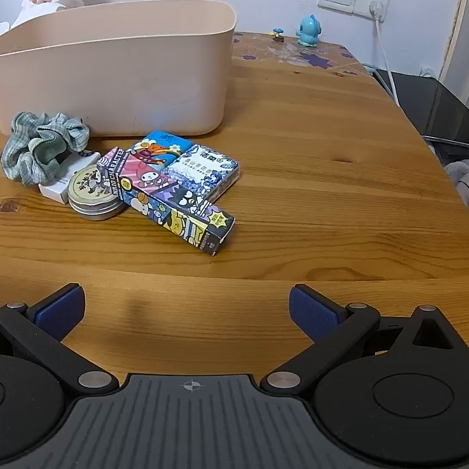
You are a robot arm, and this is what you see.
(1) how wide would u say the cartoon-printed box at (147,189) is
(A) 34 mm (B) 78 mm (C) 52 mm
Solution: A
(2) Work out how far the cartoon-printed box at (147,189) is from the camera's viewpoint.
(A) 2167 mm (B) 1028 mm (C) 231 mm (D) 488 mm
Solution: C
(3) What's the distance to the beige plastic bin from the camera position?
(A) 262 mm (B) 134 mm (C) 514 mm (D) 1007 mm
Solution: A
